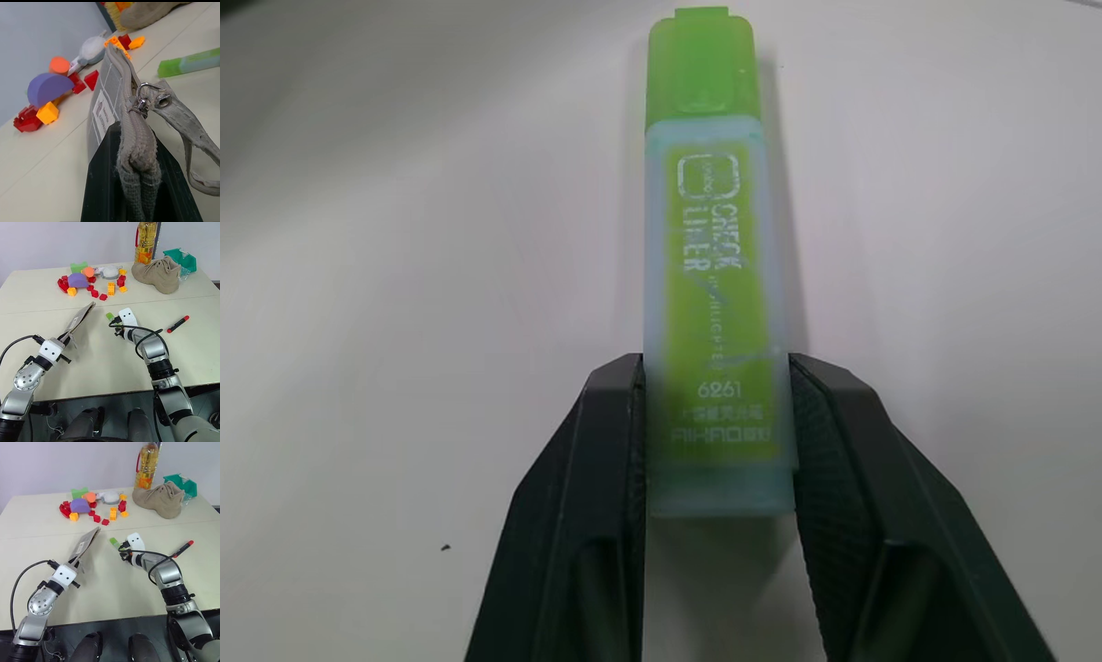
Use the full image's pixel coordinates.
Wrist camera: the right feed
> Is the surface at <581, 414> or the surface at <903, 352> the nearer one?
The surface at <581, 414> is nearer the lens.
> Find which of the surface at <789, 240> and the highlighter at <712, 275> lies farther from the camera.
The surface at <789, 240> sits farther back.
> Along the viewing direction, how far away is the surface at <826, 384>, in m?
It's about 0.075 metres away.
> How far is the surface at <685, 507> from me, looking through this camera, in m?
0.081 metres.
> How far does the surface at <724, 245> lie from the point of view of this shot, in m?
About 0.094 metres.
